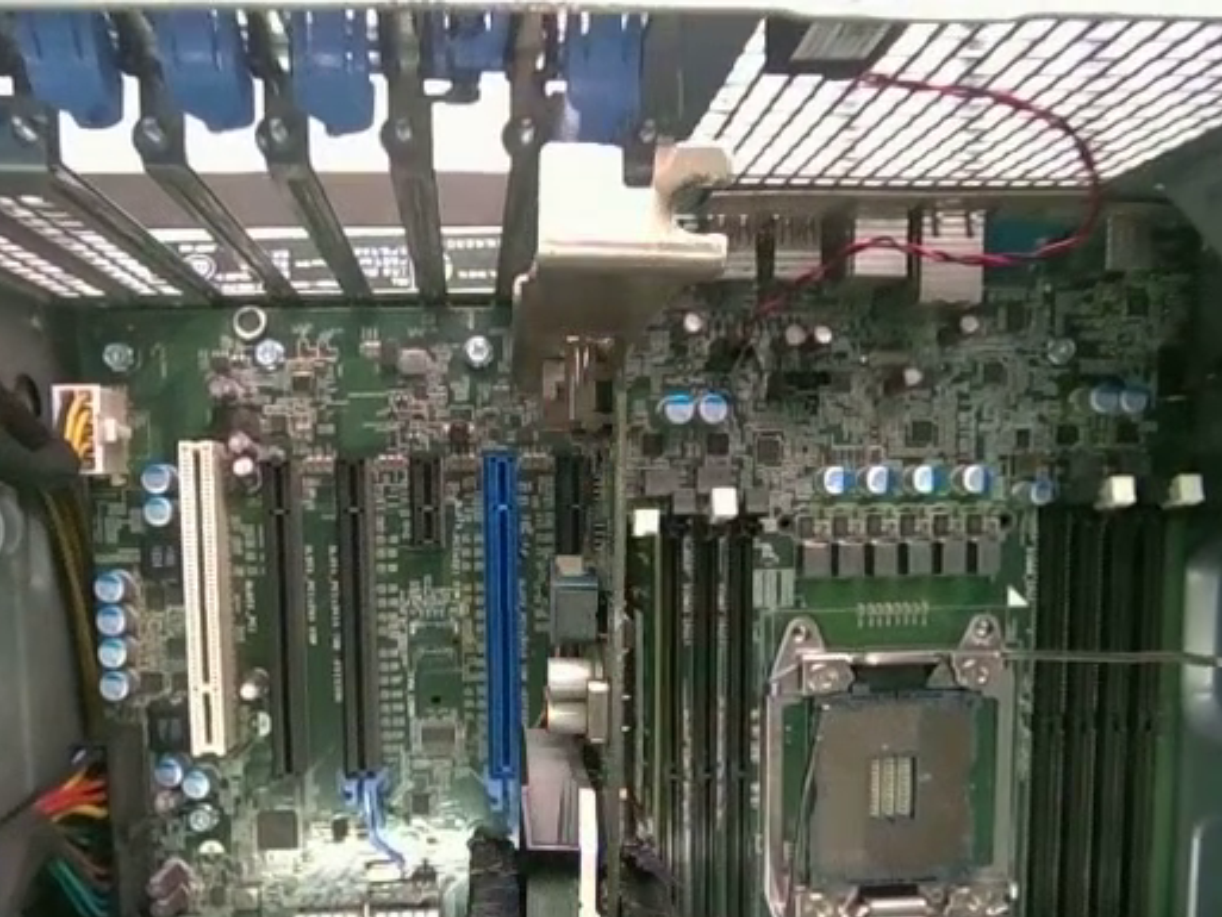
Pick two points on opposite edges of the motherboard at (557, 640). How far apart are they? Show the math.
True span ≈ 30.9 cm
Opposite edges: (97, 624), (1159, 663)
Span in the image = √((1159 - 97)² + (663 - 624)²) = 1063 px
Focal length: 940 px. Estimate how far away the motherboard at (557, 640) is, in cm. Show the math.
Depth = focal length × true span / span in the image = 940 × 30.9 / 1063 = 27.3 cm
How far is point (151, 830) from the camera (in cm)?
26.6
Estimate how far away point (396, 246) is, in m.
0.209
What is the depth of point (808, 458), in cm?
27.2
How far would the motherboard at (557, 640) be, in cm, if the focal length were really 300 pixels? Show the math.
Depth = focal length × true span / span in the image = 300 × 30.9 / 1063 = 8.7 cm
